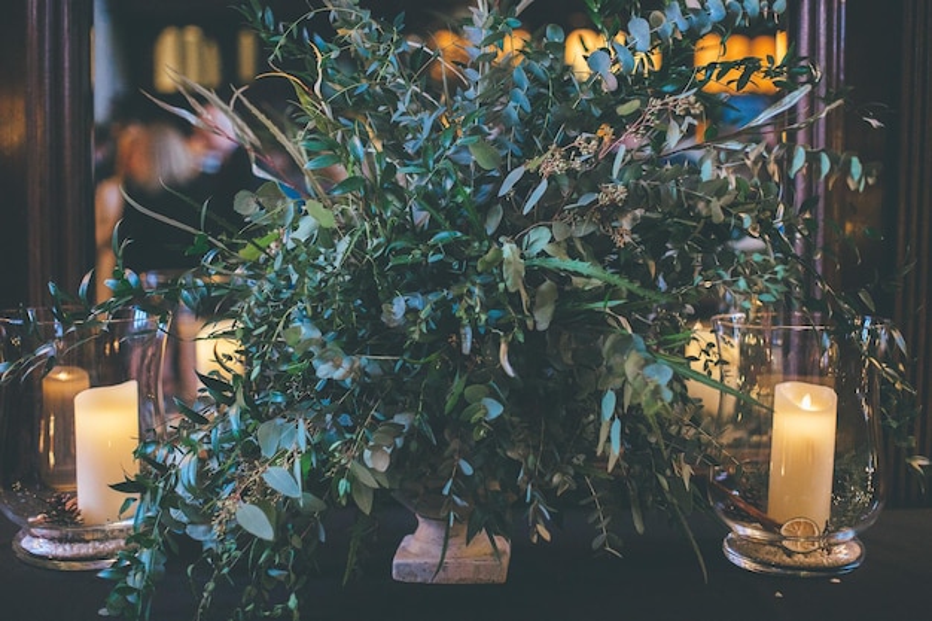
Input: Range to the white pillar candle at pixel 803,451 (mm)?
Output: roughly 1727 mm
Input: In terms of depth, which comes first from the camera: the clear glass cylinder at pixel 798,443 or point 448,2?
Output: the clear glass cylinder at pixel 798,443
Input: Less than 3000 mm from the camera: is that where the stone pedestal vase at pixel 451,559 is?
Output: yes
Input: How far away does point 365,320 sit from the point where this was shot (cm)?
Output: roughly 157 cm
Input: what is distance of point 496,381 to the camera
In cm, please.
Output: roughly 151 cm
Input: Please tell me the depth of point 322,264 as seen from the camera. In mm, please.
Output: roughly 1575 mm
